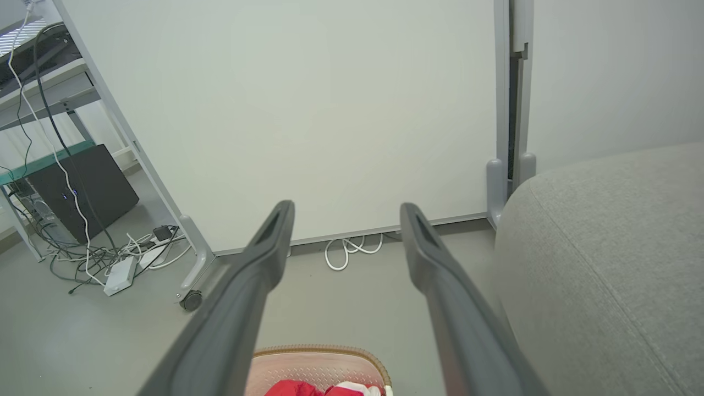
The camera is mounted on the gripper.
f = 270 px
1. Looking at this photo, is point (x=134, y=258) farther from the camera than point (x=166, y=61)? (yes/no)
Yes
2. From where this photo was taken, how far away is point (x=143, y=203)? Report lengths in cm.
About 204.4 cm
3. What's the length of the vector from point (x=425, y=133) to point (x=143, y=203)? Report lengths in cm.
About 225.2 cm
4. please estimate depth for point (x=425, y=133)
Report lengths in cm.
About 67.8 cm
